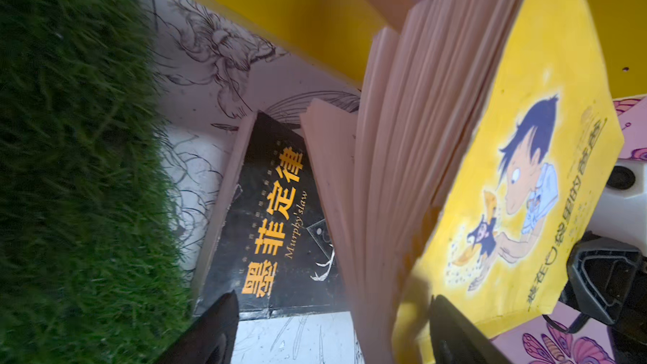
> which is farther from the gripper fingertips, the dark book @ (268,251) or the yellow book @ (460,186)?
dark book
> Is the yellow book @ (460,186) down or up from the turf, going by the image?
up
> Going by the photo, to move the yellow book @ (460,186) to where the turf is, would you go right or left?
left
> Which way, closer to the camera or farther from it, must the dark book @ (268,251) be carried to arrive at the turf?
closer
